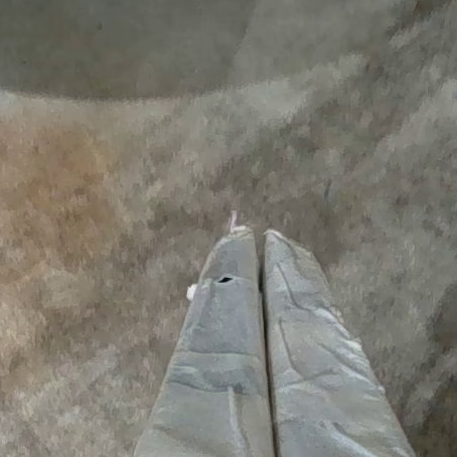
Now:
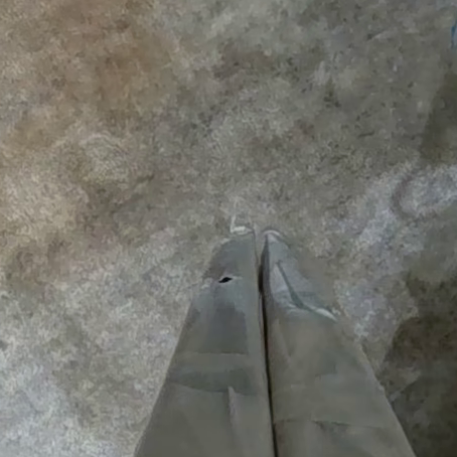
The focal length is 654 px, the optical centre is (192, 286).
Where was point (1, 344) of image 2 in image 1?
out of view
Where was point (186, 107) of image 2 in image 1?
[127, 250]
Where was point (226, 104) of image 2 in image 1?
[158, 248]
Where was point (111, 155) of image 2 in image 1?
[66, 287]
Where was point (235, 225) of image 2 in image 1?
[165, 343]
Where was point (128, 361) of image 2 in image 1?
out of view
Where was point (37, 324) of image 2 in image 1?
out of view
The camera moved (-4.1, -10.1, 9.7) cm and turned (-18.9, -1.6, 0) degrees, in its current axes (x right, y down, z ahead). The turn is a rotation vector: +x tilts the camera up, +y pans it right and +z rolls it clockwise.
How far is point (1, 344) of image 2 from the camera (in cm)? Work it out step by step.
Match in image 1: out of view, so can't triangulate
Depth by eye ≈ 52.0 cm
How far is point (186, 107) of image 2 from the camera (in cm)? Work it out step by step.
Match in image 1: (127, 250)
Lens distortion: small
Corrected for the turn = (127, 250) rotated by (18.9, 1.6, 0) degrees = (141, 21)
Parallax in y = 21 − 107 = -86 px
Pixels from centre = 21 − 286 = -265 px
Depth = (focal length × move down − pixels from centre × move ahead) / parallax = (654 × (-10.1) − (-265) × 9.7) / (-86) = (-6605.4 − (-2570.5)) / (-86) = -4034.9 / (-86) = 46.9 cm
